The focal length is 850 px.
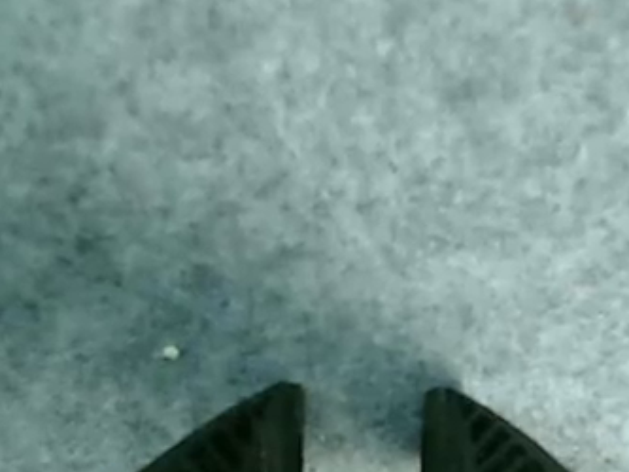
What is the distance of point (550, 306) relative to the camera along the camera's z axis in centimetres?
11.2

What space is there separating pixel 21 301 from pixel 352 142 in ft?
0.159

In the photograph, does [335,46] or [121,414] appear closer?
[335,46]

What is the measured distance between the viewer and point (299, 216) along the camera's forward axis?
0.108 metres

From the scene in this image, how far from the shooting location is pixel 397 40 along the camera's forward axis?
0.100m

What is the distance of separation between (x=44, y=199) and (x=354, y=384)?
0.154 ft

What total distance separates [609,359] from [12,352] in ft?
0.266

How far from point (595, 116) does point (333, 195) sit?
34 millimetres

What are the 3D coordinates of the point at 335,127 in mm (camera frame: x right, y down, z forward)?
(3, -13, 104)

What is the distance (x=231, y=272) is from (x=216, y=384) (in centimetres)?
1.7

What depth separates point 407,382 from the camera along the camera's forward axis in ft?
0.384

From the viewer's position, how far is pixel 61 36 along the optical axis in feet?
0.332

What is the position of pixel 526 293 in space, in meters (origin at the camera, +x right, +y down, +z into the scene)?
(0.028, 0.008, 0.111)

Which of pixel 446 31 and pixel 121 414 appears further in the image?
pixel 121 414

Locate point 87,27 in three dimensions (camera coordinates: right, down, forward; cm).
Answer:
(-2.6, -2.4, 10.0)

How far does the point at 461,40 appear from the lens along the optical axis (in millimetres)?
100

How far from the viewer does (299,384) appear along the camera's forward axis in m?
0.117

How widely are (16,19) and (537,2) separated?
60 mm

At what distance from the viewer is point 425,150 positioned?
0.105 m

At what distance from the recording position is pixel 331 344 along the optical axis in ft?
0.378
